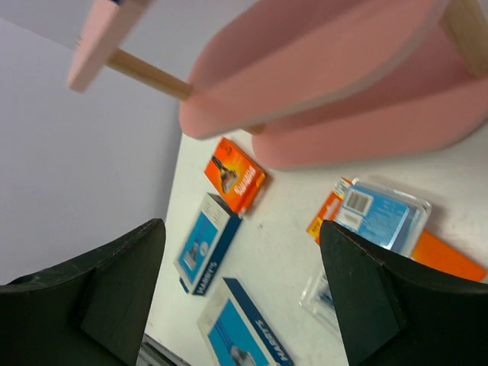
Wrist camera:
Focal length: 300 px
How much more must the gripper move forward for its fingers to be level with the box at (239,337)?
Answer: 3.7 centimetres more.
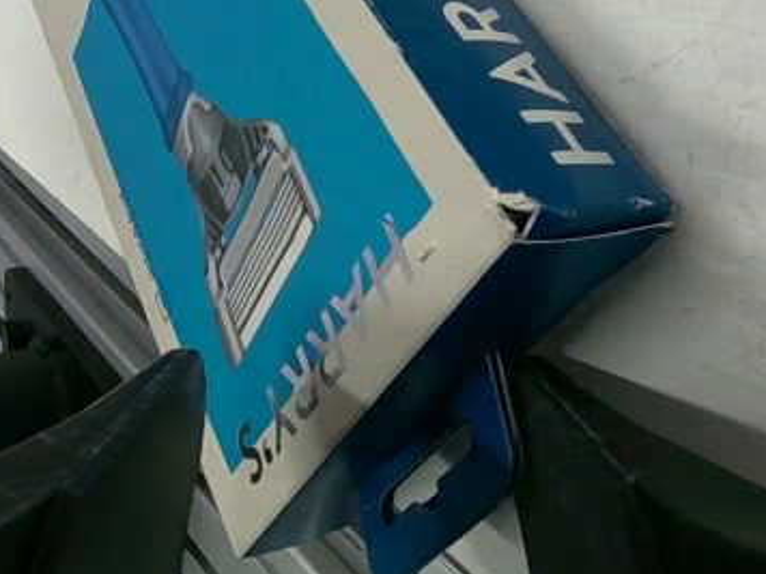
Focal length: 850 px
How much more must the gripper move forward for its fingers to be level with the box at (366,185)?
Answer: 1.3 centimetres more.
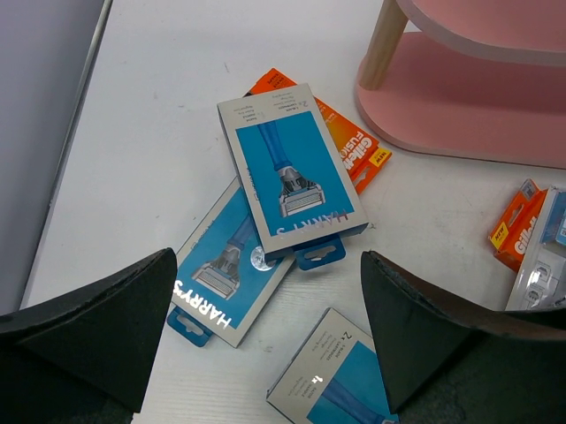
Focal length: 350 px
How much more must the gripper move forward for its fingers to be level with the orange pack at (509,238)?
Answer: 15.2 centimetres more.
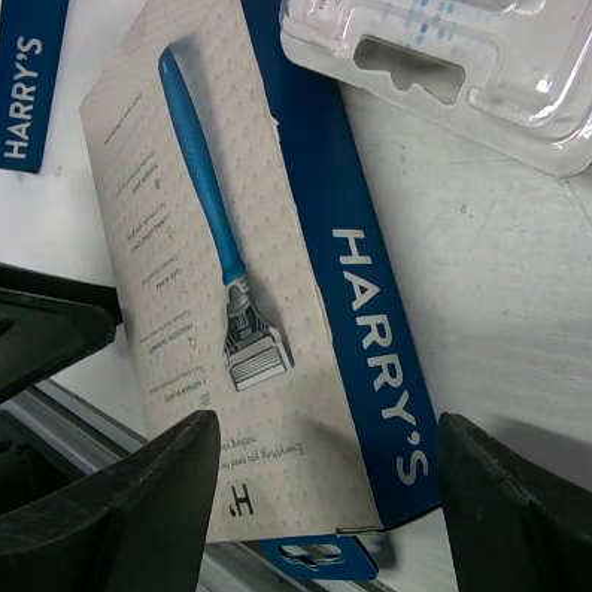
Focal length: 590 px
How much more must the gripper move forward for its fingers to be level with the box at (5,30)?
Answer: 25.3 centimetres more.
